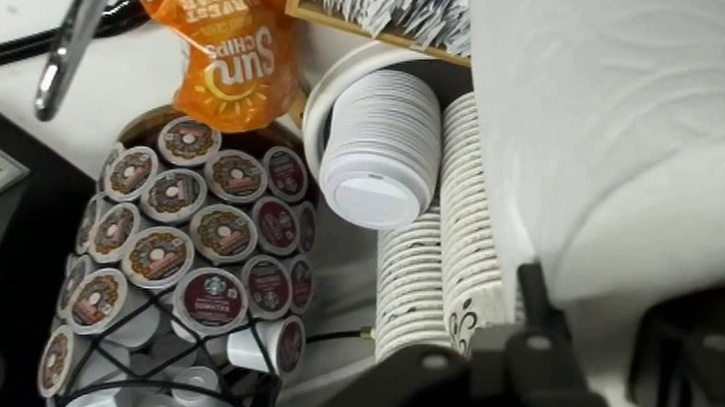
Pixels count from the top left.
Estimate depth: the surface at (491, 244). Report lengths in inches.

20.2 inches or so.

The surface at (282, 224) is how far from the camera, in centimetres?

Around 62.1 centimetres.

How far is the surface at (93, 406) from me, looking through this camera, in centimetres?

Depth: 55.5 centimetres.

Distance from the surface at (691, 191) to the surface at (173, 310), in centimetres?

Looks like 45.0 centimetres.

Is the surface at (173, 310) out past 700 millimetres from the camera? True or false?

false

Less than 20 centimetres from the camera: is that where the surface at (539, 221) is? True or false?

true

